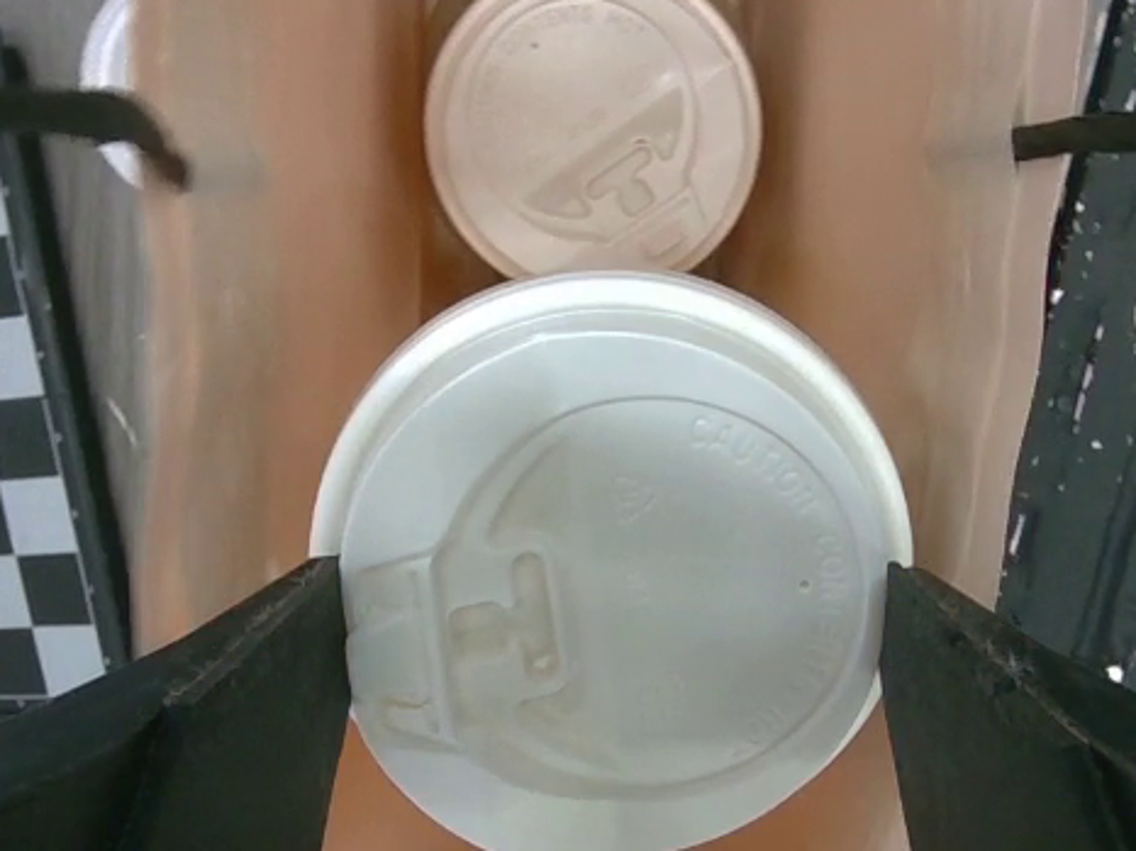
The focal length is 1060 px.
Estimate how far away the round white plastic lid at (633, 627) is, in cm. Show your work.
Physical span ~ 8.5 cm
Opposite edges: (545, 278), (689, 845)
Span in the image = sqrt((689 - 545)**2 + (845 - 278)**2) = 585 px
Depth = focal length * physical span / span in the image = 1060 * 8.5 / 585 = 15.4 cm
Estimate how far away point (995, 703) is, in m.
0.098
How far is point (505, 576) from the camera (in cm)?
14.5
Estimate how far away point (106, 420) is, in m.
0.484
